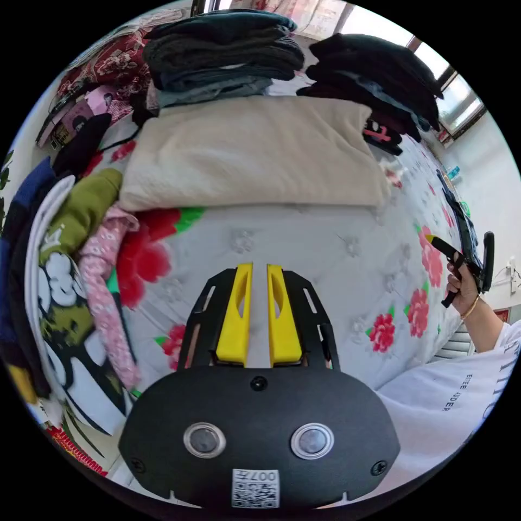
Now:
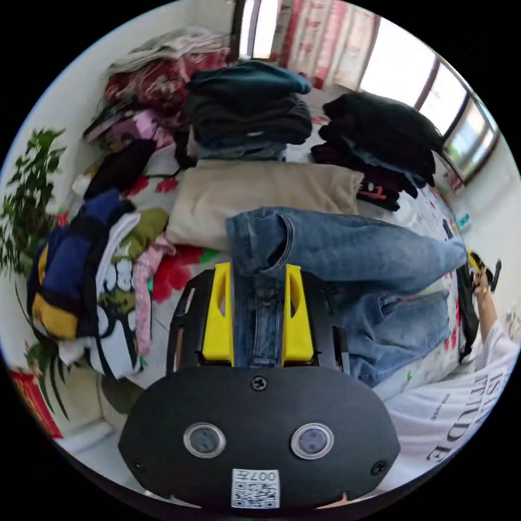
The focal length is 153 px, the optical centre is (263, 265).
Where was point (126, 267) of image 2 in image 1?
[60, 266]
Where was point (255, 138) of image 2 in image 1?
[235, 71]
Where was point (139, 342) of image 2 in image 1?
[121, 374]
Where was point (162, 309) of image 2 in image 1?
[139, 317]
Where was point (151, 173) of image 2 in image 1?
[106, 146]
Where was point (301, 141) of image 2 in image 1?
[290, 77]
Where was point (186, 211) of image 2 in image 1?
[148, 163]
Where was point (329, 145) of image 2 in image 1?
[322, 83]
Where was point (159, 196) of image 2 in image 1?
[115, 164]
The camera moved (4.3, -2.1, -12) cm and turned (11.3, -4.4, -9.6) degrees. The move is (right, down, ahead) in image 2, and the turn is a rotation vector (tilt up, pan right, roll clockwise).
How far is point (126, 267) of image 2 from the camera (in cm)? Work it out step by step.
Same point in image 1: (60, 266)
Lens distortion: too large to triangulate
Depth by eye ≈ 19.9 cm
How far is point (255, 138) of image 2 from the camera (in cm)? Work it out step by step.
Same point in image 1: (235, 71)
Lens distortion: too large to triangulate
Depth by eye ≈ 36.8 cm
